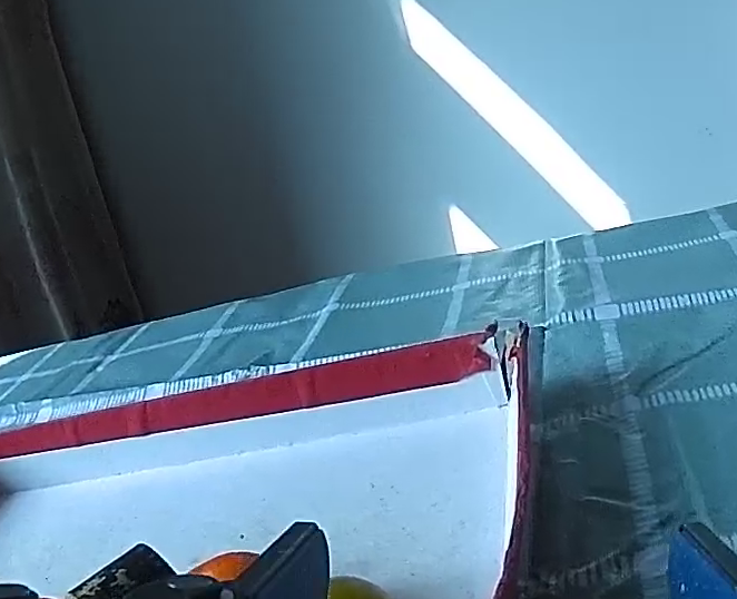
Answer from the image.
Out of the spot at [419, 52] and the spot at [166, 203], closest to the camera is the spot at [419, 52].
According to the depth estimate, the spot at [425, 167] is 113.1 cm from the camera.
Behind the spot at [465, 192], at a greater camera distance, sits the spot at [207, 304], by 26.8 cm.
